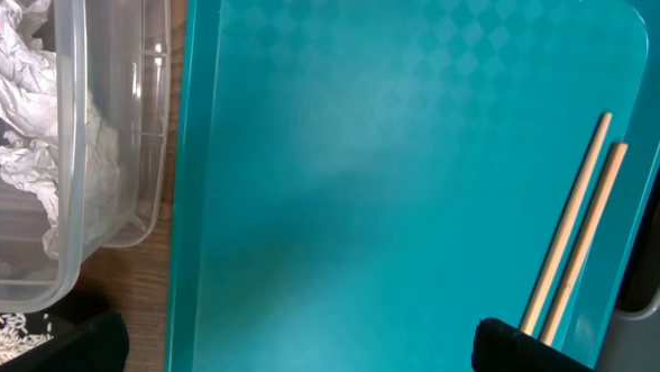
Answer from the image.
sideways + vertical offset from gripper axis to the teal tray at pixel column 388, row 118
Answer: Shift it 5.5 cm to the right and 1.9 cm up.
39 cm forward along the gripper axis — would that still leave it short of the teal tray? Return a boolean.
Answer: false
